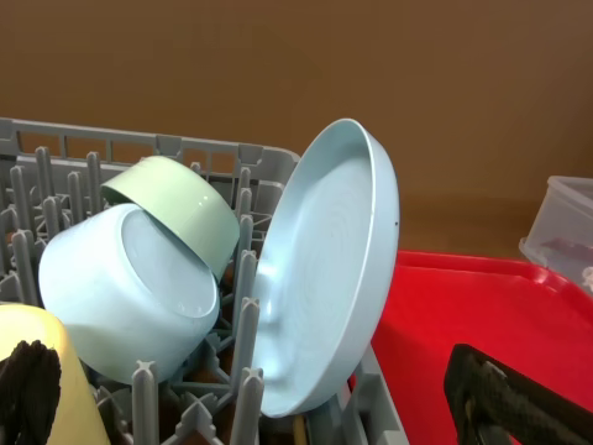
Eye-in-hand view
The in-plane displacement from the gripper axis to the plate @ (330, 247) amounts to 0.054 m right and 0.066 m down.
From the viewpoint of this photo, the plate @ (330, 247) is 0.280 m away.
